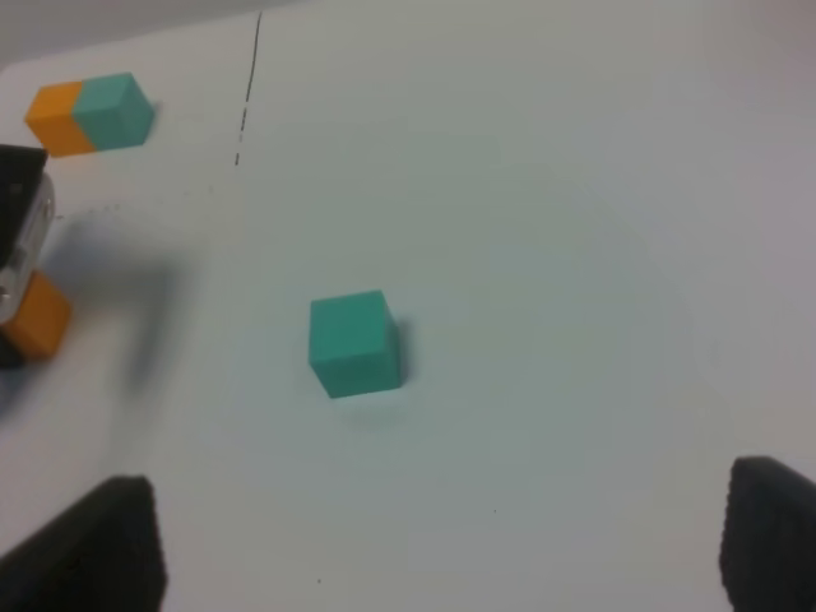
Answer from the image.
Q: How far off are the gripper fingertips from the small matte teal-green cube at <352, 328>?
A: ~29 centimeters
